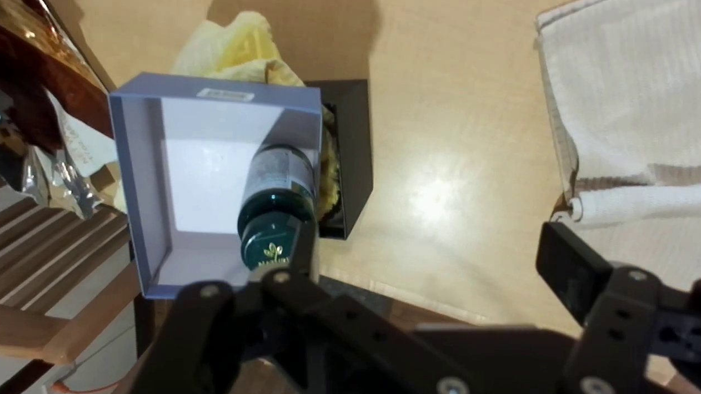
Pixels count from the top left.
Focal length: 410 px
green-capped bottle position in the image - x=277, y=203
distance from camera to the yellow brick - Not in the image
